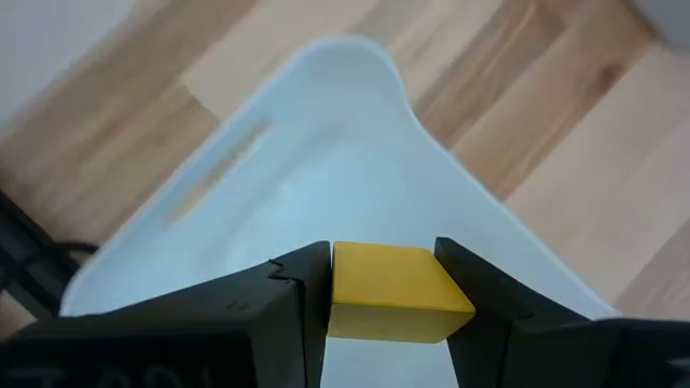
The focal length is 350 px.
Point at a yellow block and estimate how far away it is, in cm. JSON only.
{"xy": [389, 291], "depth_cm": 7.6}
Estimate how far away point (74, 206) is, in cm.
18.1
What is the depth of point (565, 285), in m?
0.204
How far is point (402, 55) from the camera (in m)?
0.197
